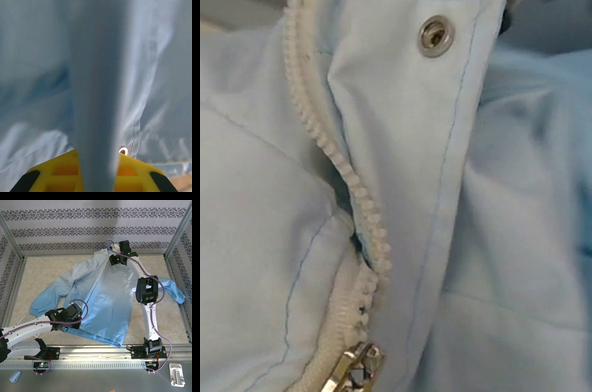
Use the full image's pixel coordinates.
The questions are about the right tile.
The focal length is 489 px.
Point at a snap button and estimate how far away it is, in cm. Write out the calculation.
Position in the image: (434, 34)
Opposite edges: (435, 57), (438, 15)
Size in the image = sqrt((438 - 435)**2 + (57 - 15)**2) = 42 px
True size ~ 1.0 cm
Distance = focal length * true size / size in the image = 489 * 1.0 / 42 = 11.6 cm
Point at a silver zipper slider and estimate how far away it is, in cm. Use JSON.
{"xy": [351, 374], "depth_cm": 9.3}
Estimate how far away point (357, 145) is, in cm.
11.6
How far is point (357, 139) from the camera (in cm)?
11.7
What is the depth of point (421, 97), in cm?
12.4
